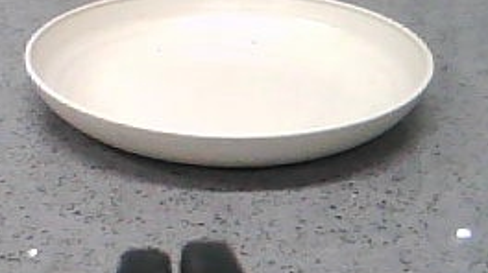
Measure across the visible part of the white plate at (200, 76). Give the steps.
Actual size ≈ 18.8 cm
Edges: (30, 76), (431, 76)
Apparent size = 431 − 30 = 401 px
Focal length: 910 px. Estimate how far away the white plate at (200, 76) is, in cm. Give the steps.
Depth = focal length × actual size ÷ apparent size = 910 × 18.8 ÷ 401 = 42.7 cm
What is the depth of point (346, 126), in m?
0.367
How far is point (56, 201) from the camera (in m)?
0.367
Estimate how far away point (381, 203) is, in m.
0.364
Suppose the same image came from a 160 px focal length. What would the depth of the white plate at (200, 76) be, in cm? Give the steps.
Depth = focal length × actual size ÷ apparent size = 160 × 18.8 ÷ 401 = 7.5 cm
